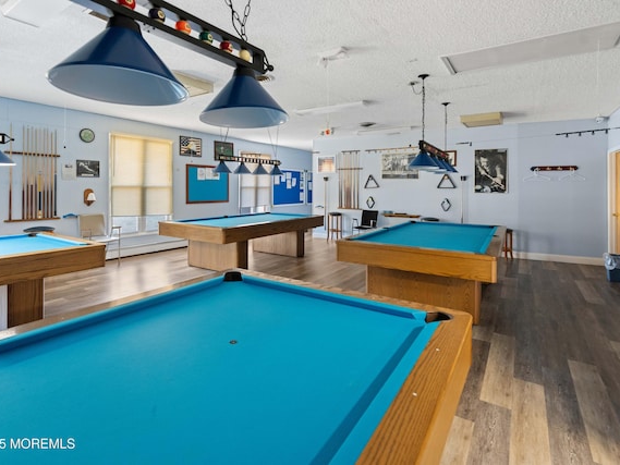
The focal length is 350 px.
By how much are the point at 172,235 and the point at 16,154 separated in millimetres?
2696

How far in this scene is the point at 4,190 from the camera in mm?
5452

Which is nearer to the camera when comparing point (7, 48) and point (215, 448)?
point (215, 448)

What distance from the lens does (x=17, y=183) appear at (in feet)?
18.3

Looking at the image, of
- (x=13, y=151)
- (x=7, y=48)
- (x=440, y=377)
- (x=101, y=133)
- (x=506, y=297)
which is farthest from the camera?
(x=101, y=133)

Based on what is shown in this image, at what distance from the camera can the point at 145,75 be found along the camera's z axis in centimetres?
120

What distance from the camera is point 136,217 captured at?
7.25m

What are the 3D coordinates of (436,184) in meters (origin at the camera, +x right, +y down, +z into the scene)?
(2.78, -1.05, 7.68)

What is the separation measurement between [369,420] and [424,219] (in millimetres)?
7082

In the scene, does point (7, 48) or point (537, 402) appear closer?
point (537, 402)

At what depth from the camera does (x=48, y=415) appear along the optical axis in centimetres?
87

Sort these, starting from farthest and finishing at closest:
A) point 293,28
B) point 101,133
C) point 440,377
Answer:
point 101,133, point 293,28, point 440,377

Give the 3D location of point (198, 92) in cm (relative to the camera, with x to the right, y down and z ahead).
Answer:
(-141, -178, 449)

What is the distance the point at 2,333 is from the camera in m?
1.26

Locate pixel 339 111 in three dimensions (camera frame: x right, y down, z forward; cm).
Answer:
(50, -203, 590)

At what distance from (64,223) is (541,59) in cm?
723

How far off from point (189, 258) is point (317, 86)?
368 centimetres

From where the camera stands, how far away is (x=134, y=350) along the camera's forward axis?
123cm

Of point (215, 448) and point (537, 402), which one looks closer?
point (215, 448)

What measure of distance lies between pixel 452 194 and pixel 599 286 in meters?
3.30

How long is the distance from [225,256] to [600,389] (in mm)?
4823

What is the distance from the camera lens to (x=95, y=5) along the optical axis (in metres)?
1.10

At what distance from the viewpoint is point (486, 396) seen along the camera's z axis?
2.28m
